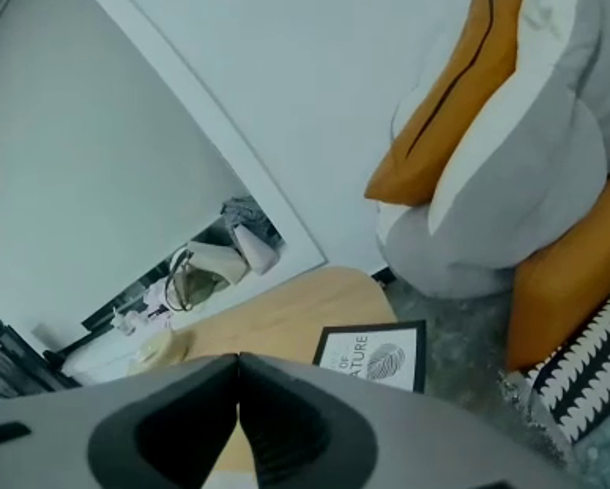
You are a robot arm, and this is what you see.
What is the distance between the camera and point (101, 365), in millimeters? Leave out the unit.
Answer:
1214
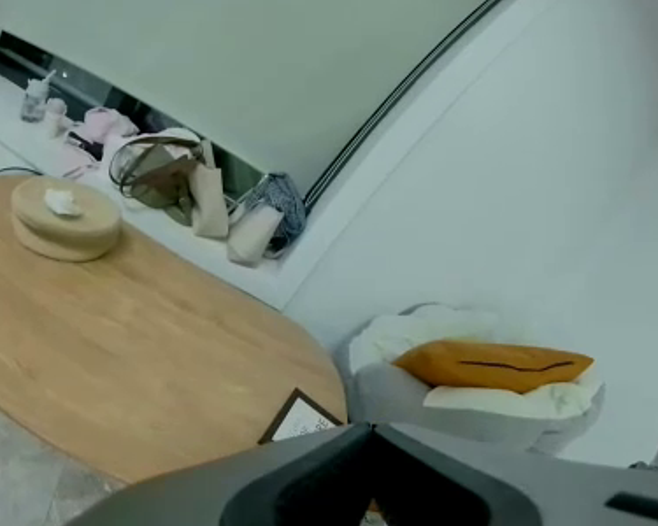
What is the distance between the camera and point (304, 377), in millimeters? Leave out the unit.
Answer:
558
